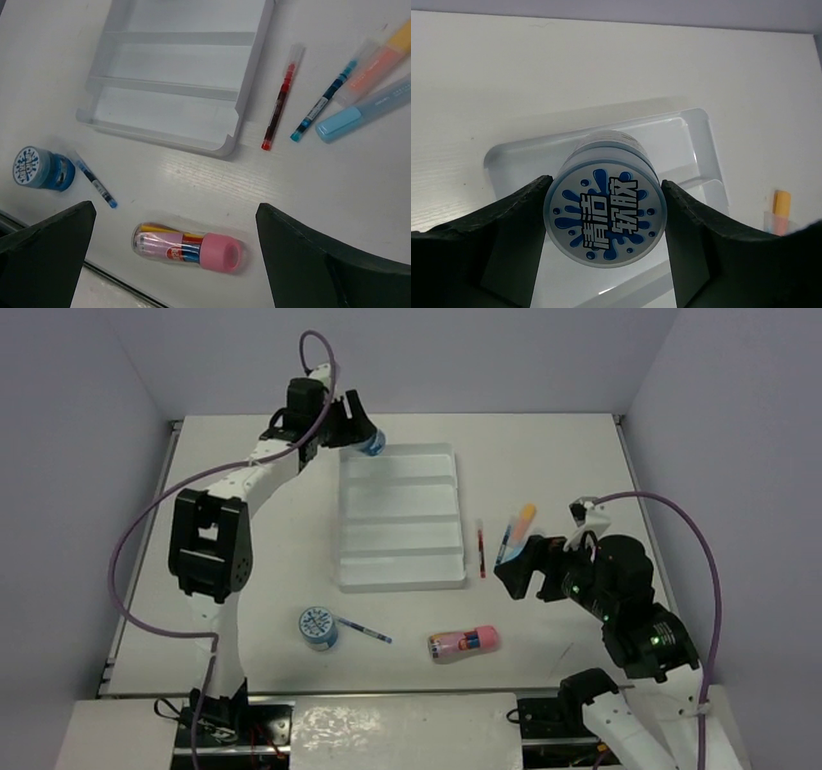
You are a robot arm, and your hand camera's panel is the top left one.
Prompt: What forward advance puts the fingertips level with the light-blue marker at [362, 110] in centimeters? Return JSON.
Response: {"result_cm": 16.9}

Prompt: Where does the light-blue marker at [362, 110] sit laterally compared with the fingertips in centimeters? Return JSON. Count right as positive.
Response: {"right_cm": 19.7}

